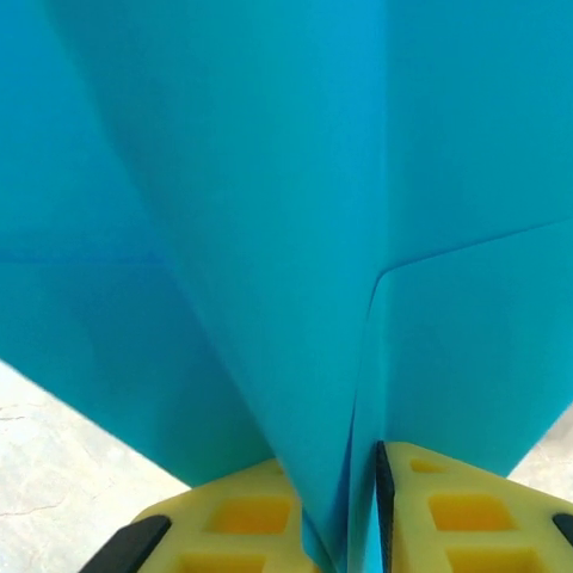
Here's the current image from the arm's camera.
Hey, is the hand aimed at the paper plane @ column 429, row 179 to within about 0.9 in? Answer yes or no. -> no
